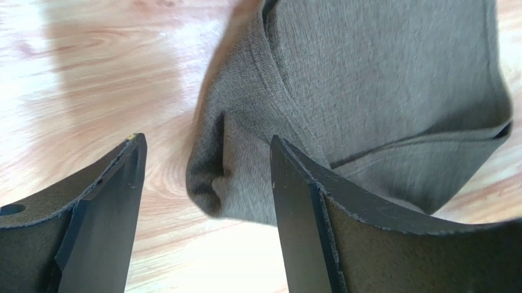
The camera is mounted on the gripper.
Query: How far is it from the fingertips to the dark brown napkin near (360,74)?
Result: 0.145 metres
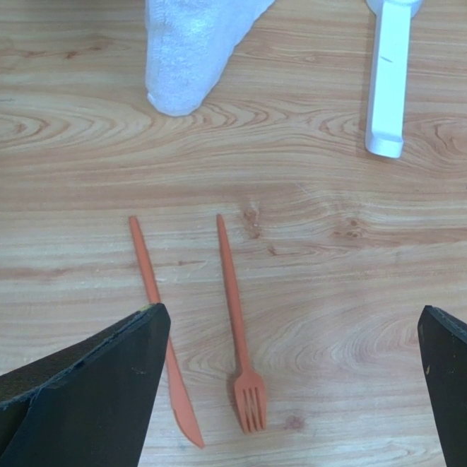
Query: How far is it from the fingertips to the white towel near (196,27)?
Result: 0.210 metres
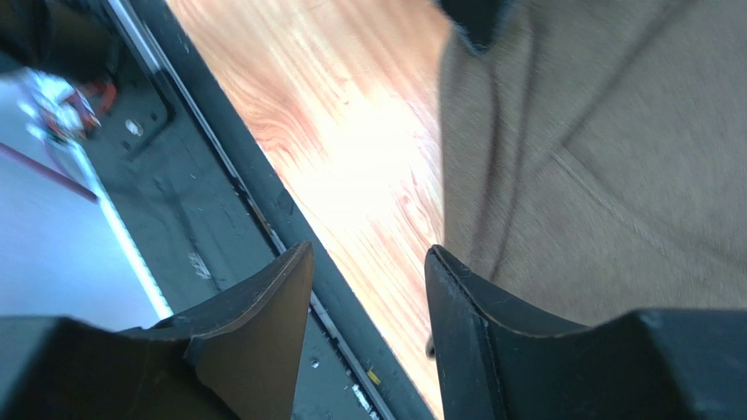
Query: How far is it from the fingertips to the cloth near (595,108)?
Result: 0.189 metres
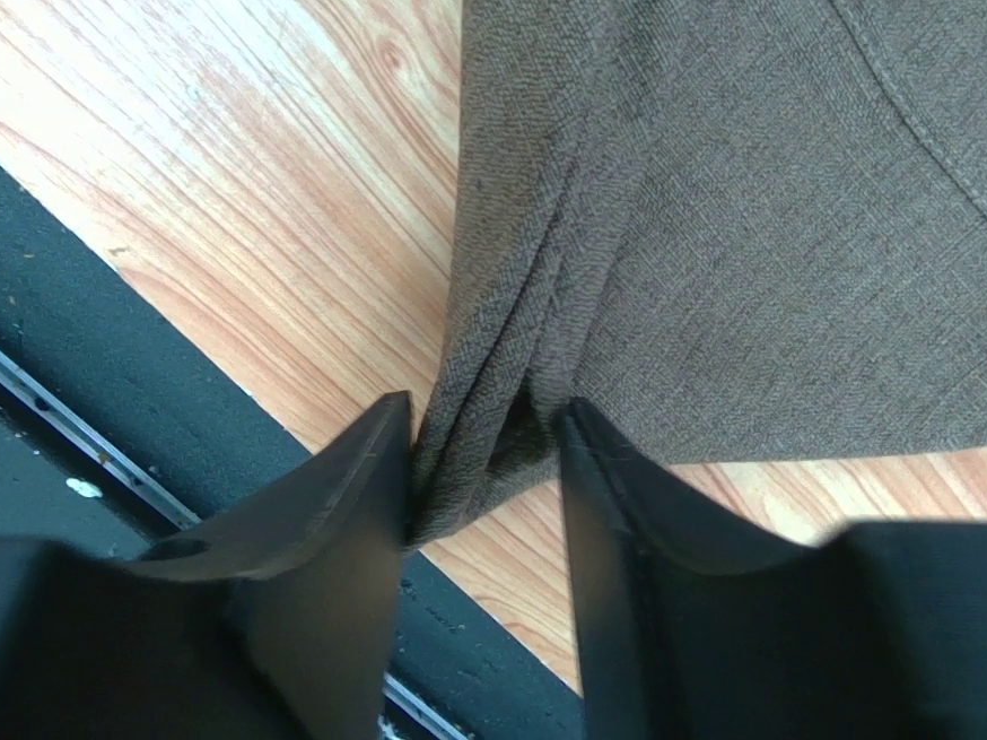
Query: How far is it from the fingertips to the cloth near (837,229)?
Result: 0.098 metres
